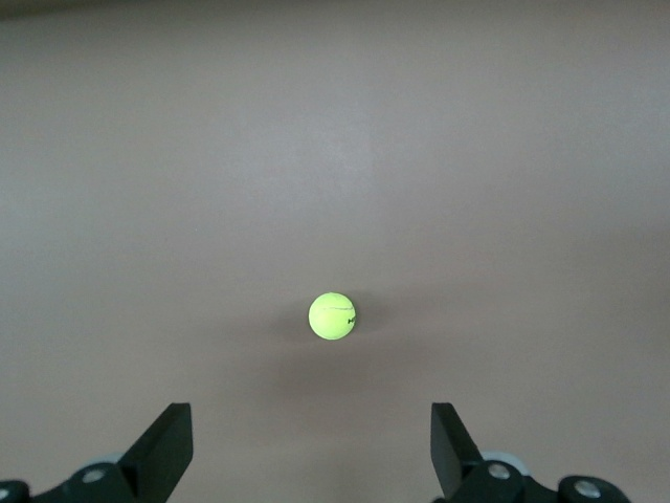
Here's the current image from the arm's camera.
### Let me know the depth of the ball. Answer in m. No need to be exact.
0.55

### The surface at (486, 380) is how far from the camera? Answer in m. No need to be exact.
0.62

